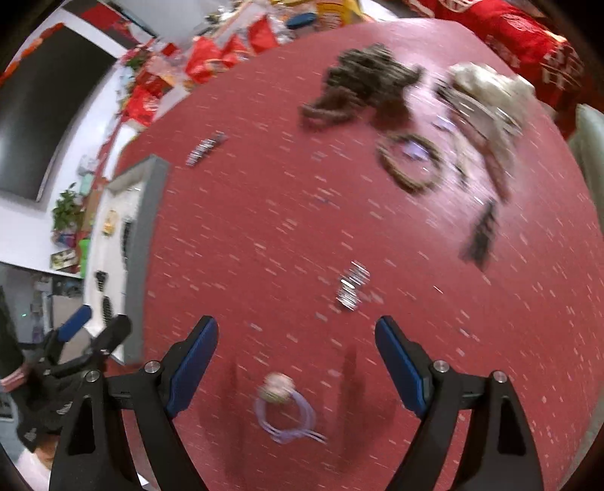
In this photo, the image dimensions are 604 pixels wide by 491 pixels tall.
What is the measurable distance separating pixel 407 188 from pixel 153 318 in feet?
1.02

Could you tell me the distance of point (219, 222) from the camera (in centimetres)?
22.7

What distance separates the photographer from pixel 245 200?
219 mm

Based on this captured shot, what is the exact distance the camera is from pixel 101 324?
307mm

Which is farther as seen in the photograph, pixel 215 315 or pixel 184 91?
pixel 184 91

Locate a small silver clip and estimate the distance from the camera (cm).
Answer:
(353, 283), 16.7 cm

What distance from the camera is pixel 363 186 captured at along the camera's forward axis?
6.97 inches

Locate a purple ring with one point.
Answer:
[287,412]

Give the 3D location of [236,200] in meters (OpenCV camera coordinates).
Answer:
(-0.059, -0.058, 0.224)

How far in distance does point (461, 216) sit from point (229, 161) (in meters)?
0.24

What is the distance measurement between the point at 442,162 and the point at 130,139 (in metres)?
2.27

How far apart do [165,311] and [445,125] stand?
1.164 ft

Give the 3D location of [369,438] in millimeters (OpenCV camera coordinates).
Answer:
(58, 143, 136)

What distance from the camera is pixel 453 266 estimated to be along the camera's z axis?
14.0 centimetres

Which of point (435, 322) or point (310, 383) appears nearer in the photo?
point (435, 322)

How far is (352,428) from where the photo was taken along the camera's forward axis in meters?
0.14

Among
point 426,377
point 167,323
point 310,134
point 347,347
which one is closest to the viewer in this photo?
point 426,377

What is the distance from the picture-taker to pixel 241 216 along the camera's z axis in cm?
21.7

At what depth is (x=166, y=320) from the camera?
0.23 m
